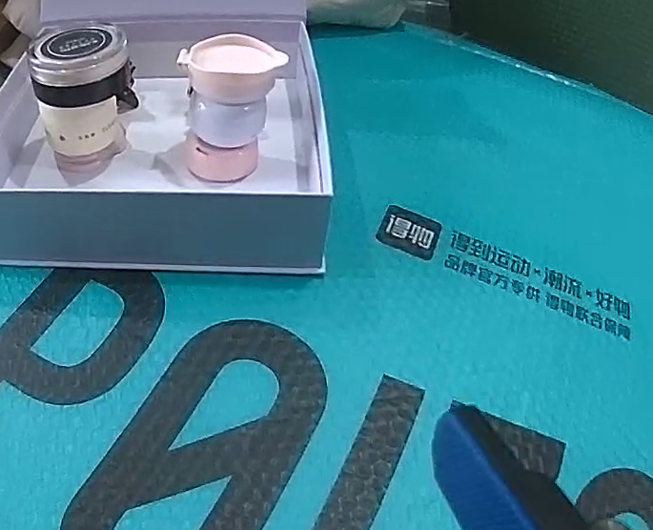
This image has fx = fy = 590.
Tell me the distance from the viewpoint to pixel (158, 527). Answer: 23.4 cm
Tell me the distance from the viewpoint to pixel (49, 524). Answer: 22.2 cm
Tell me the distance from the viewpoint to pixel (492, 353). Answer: 32.3 cm
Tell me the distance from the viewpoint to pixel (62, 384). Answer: 27.1 cm
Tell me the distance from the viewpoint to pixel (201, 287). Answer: 32.6 cm
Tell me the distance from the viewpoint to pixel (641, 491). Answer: 27.3 cm
